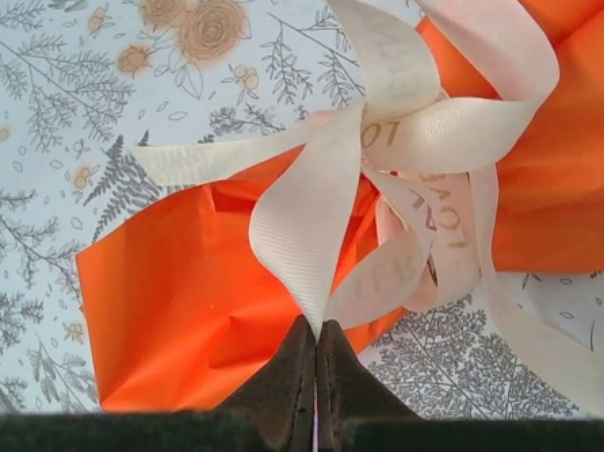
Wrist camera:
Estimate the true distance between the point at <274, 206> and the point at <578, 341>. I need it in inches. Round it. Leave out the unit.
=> 7
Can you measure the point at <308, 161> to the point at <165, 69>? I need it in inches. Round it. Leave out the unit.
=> 9
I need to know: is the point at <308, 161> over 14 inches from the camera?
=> nope
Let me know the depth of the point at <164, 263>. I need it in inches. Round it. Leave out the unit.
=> 9
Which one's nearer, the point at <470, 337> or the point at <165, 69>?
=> point at <470, 337>
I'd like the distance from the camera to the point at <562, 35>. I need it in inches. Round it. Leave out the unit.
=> 7
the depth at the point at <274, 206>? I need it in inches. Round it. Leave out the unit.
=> 6
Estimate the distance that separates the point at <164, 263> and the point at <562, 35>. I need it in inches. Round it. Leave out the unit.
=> 7
